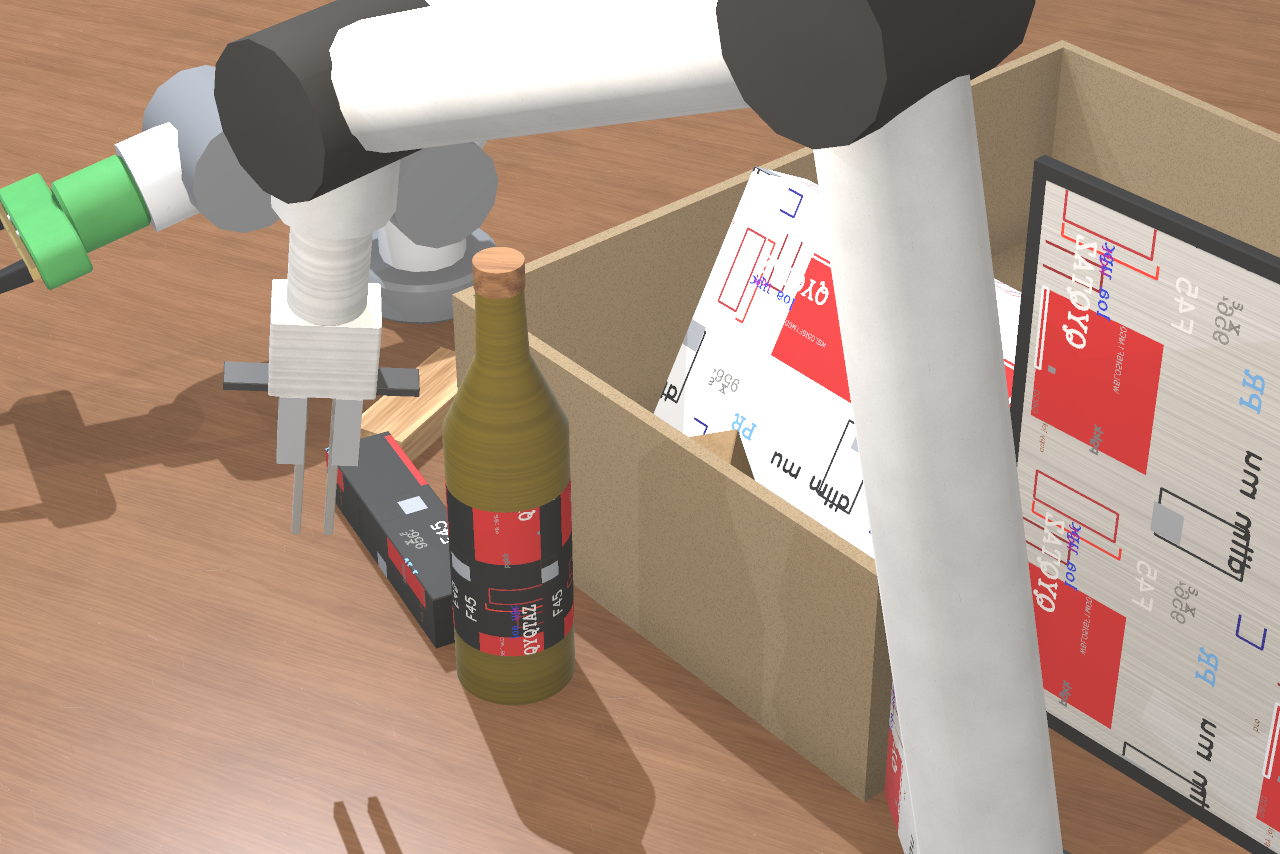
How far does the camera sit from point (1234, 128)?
181.4 cm

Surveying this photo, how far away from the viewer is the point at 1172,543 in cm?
126.1

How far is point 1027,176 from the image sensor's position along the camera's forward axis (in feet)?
6.440

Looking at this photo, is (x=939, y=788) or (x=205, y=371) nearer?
(x=939, y=788)

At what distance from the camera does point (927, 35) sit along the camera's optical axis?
921mm

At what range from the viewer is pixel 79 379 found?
184.1 cm

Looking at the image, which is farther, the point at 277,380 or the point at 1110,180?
the point at 1110,180

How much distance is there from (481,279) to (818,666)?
11.94 inches

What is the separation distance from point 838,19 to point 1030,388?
424mm

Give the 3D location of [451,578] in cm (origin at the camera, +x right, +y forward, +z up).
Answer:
(-11.7, 150.8, -9.4)

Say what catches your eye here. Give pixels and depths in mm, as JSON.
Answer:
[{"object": "box", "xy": [401, 530], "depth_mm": 1613}]

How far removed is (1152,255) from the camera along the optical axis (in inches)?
47.00

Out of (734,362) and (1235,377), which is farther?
(734,362)

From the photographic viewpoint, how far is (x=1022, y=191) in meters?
1.968

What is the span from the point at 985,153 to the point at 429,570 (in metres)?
0.611

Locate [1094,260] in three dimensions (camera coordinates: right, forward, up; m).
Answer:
(0.228, 1.224, 0.084)

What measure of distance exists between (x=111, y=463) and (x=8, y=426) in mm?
97

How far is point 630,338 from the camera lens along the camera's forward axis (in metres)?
1.733
